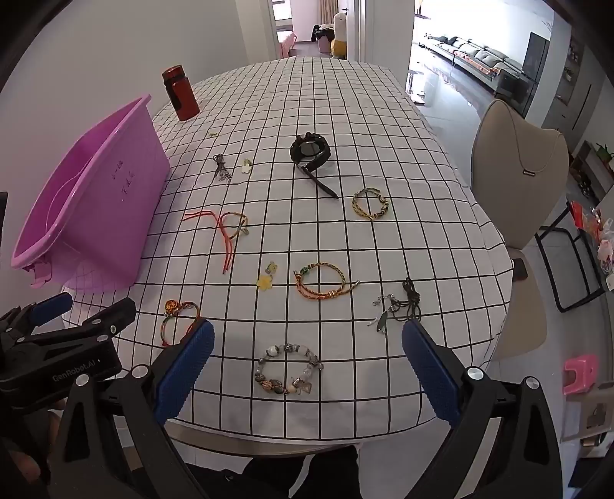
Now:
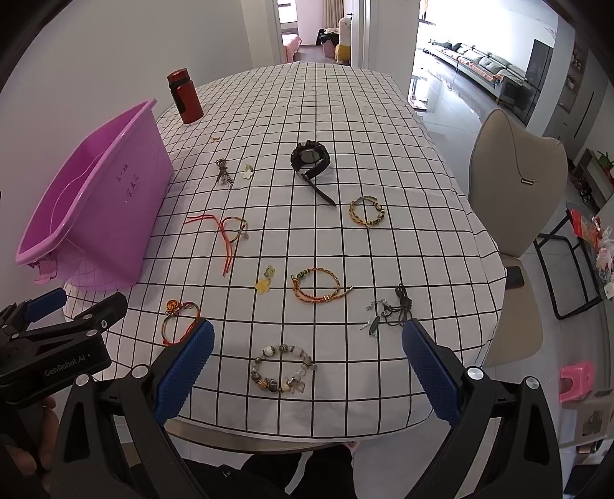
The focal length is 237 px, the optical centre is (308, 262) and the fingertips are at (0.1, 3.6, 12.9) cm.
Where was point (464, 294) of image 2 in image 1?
[472, 287]
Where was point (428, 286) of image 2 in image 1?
[435, 279]
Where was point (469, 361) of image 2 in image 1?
[478, 355]
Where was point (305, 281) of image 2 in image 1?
[309, 276]
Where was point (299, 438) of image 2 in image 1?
[307, 441]
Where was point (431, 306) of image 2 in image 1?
[439, 300]
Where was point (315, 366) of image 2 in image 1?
[322, 365]
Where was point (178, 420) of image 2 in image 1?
[181, 425]
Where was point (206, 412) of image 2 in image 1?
[210, 416]
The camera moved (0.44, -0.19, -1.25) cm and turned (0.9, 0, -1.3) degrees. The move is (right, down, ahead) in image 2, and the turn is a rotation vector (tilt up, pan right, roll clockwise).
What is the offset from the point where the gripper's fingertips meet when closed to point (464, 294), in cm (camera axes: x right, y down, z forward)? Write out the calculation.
Match in image 1: (472, 287)
Lens distortion: too large to triangulate
Depth ≈ 28.2 cm
Right of the camera ≈ 22.3 cm
Down from the camera ≈ 4.6 cm
From the fingertips = (right, down, depth) - fingertips = (22.3, 4.6, 28.2) - (0.1, 3.6, 12.9) = (22.2, 1.0, 15.3) cm
Between the fingers? no
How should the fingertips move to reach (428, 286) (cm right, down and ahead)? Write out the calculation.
Match in image 1: (435, 279)
Lens distortion: too large to triangulate
Depth ≈ 29.4 cm
Right of the camera ≈ 16.4 cm
Down from the camera ≈ 3.4 cm
From the fingertips = (right, down, depth) - fingertips = (16.4, 3.4, 29.4) - (0.1, 3.6, 12.9) = (16.3, -0.2, 16.5) cm
Between the fingers? no
